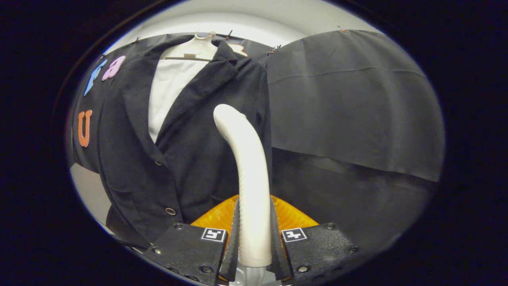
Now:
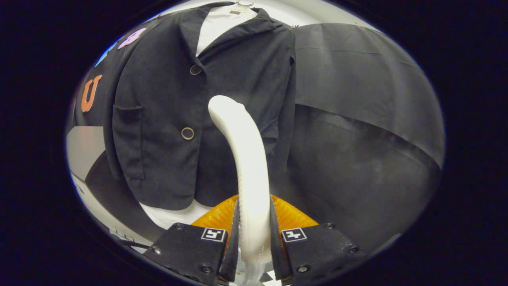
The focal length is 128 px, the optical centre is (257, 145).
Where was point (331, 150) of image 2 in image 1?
[322, 193]
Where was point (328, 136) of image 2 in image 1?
[318, 179]
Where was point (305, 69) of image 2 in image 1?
[291, 108]
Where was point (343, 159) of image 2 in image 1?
[335, 201]
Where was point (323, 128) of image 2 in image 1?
[312, 172]
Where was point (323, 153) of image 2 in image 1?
[314, 196]
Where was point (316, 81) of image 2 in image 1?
[302, 121]
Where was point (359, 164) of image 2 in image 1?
[352, 203]
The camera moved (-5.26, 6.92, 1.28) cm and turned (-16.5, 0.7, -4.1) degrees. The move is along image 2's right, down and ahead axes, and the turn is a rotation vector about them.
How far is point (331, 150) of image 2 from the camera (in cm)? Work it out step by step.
Match in image 1: (322, 193)
Lens distortion: too large to triangulate
Estimated depth ≈ 39.0 cm
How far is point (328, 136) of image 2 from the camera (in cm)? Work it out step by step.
Match in image 1: (318, 179)
Lens distortion: too large to triangulate
Estimated depth ≈ 39.3 cm
